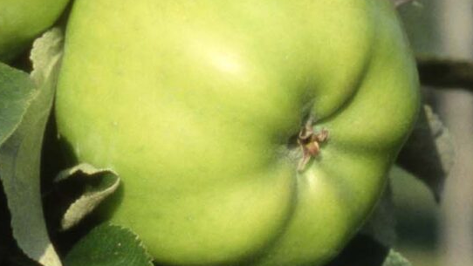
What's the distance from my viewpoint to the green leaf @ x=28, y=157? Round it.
16 inches.
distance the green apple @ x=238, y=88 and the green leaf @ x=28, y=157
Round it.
2 inches.
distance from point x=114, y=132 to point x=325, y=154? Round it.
2 inches.
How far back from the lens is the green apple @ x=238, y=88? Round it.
16 inches.
